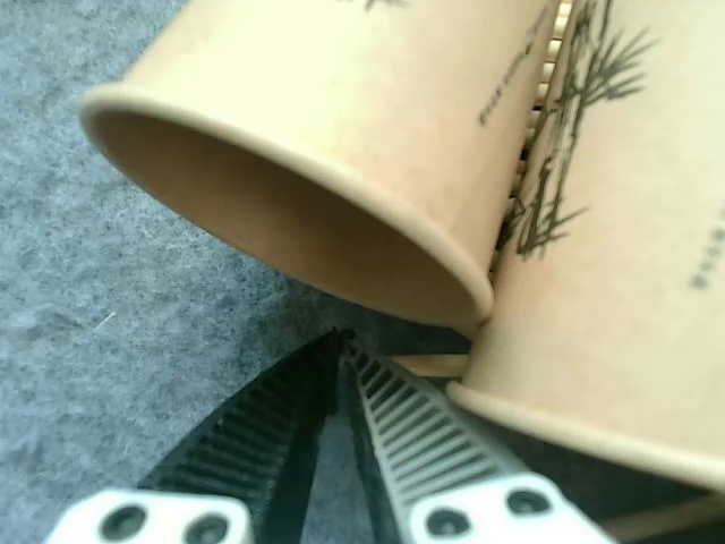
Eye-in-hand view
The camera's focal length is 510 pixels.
**Camera-wise, the grey carpet at (103, 295) or point (554, 278), which is closer?**
point (554, 278)

**Camera-wise, point (401, 145) or point (57, 65), which is closer?**
point (401, 145)

**Camera-wise, point (295, 90) or point (59, 353), which is closer?**
point (295, 90)

**What's the distance to point (18, 283) from the camera position? A rough figure will do.**
about 5 inches

**Guess how far point (105, 183) is from the lens. A rough figure will do.**
about 6 inches

**What distance is there between point (554, 278) and the grey carpet at (103, 295)? A rough figure will do.**
about 5 inches

